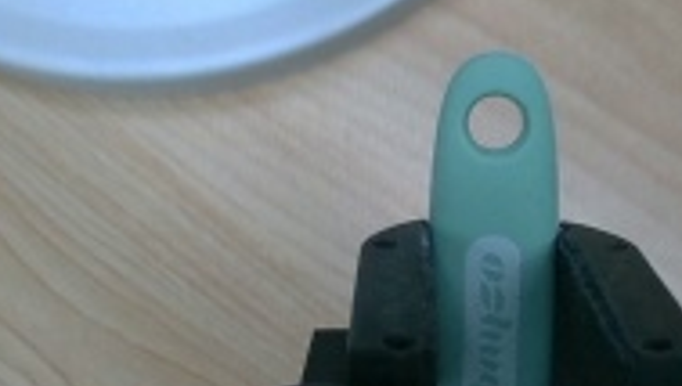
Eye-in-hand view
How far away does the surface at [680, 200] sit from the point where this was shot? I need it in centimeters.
It's 17.6 cm away.
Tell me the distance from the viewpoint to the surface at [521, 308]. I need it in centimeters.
9.8 cm, roughly.
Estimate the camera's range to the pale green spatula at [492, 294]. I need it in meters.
Its depth is about 0.097 m.
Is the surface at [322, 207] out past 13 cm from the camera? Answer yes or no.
Yes.
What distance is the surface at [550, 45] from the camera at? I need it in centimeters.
Roughly 18.6 cm.
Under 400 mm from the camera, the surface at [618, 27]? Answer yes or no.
Yes.
